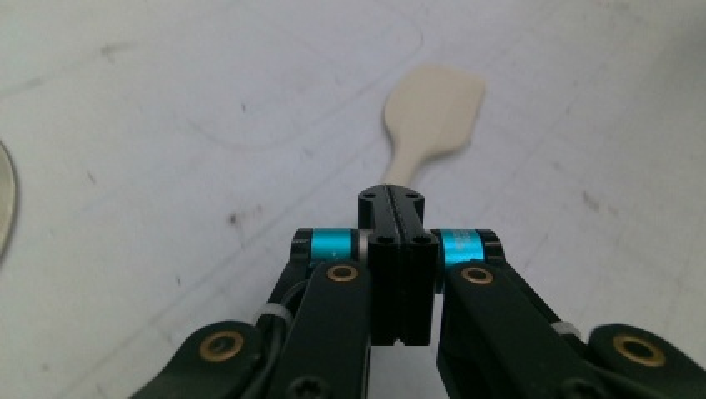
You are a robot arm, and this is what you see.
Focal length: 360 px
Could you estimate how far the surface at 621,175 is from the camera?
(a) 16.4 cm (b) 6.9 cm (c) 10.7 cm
a
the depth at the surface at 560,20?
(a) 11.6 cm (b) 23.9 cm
b
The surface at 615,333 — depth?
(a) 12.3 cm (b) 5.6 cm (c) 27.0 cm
b
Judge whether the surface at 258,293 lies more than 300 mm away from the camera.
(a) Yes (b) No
b
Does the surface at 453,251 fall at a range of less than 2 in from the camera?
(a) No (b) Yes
a
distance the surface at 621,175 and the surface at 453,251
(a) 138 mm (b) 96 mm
a
